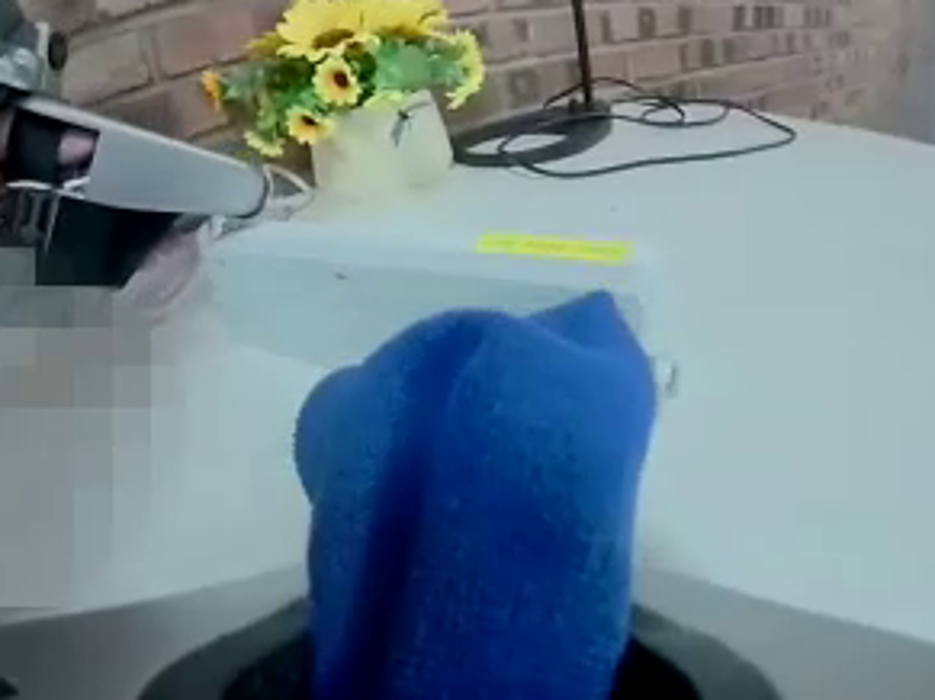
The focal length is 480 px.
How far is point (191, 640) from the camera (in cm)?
10.5
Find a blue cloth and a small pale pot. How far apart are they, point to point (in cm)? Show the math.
Blue cloth: pixel (464, 467), depth: about 6.7 cm
Small pale pot: pixel (377, 149), depth: about 37.9 cm
Offset in the image plane: about 16.6 cm
Depth offset = 37.9 - 6.7 = 31.2 cm
Total distance = sqrt(offset in the image plane^2 + depth offset^2) = sqrt(16.6^2 + 31.2^2) = 35.3 cm
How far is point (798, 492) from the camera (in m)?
0.12
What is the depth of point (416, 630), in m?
0.06
